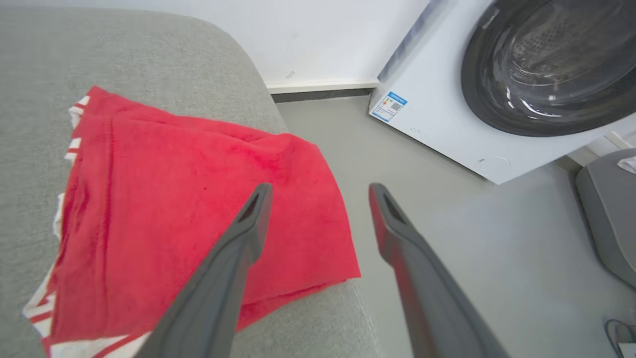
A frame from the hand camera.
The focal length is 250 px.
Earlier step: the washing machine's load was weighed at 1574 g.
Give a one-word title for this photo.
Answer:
Laundry
What's the depth to the surface at 150,153? Measure in meters. Return JSON.
Answer:
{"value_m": 0.169}
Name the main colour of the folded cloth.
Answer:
Bright red
Camera distance of the small blue-and-white sticker seen at 389,106? Measure in meters. Return JSON.
Answer:
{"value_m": 0.856}
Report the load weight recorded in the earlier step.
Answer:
The recorded load weight was 1574 g.
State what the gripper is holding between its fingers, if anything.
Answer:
The gripper isn't holding anything between its fingers.
What distance is the washing machine seen at 447,130 from the camera at? Measure in meters. Return JSON.
Answer:
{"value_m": 0.828}
